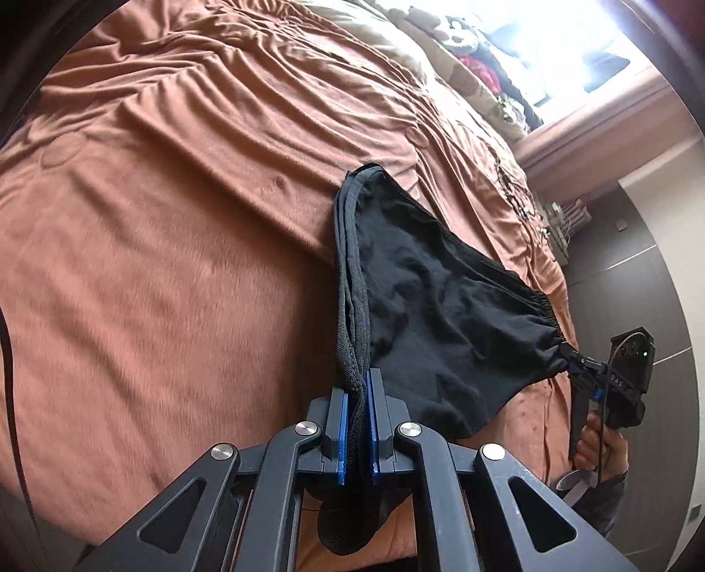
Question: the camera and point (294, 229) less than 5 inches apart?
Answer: no

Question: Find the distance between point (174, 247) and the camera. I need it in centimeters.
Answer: 15.5 centimeters

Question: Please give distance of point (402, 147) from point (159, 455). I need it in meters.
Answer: 0.493 meters

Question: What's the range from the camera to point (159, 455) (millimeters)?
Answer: 108 millimeters

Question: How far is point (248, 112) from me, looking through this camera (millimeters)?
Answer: 234 millimeters

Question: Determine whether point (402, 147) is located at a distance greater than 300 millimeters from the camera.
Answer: yes

